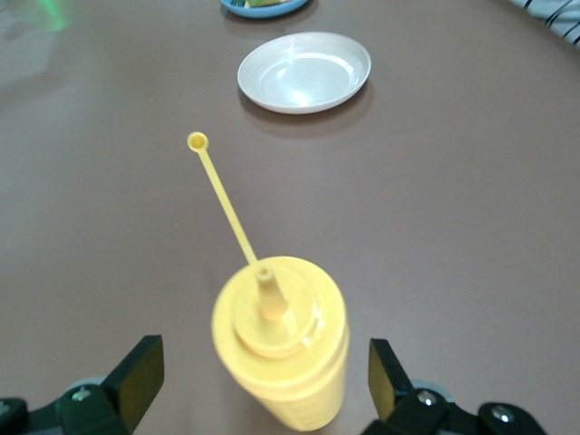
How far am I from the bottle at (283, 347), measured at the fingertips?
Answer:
2.7 cm away.
